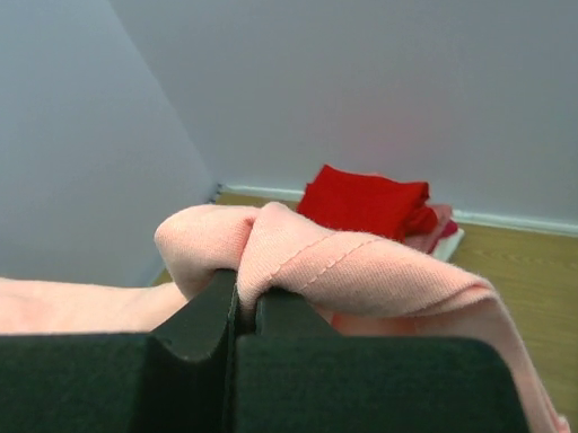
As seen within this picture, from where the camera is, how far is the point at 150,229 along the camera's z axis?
1032 mm

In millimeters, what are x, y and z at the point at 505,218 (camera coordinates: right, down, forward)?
(387, 2, 804)

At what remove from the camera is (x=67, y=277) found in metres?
0.87

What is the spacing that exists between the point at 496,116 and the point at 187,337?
705 mm

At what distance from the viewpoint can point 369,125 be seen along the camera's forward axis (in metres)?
0.80

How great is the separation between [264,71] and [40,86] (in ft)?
1.34

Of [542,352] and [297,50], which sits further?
[297,50]

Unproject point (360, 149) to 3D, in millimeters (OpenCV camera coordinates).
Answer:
(137, -129, 853)

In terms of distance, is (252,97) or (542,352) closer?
(542,352)

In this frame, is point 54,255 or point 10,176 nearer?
point 10,176

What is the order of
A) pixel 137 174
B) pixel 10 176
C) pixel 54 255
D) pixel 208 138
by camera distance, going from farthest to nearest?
pixel 208 138 > pixel 137 174 > pixel 54 255 > pixel 10 176

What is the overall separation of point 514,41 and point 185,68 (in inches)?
24.17

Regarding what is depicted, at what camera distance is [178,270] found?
0.13 m

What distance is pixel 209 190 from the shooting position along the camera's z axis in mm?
1178

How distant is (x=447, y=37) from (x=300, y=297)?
0.62 m

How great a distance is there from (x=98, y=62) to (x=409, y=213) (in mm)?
665

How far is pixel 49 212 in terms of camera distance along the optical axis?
821mm

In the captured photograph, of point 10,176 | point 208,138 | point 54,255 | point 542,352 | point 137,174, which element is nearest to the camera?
point 542,352

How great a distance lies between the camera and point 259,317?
8.9cm

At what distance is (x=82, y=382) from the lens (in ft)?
0.11

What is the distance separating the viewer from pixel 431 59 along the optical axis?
0.65 meters

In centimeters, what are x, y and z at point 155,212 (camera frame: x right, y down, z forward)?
(-31.6, -1.0, 103.5)

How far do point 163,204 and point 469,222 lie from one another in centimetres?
67.3
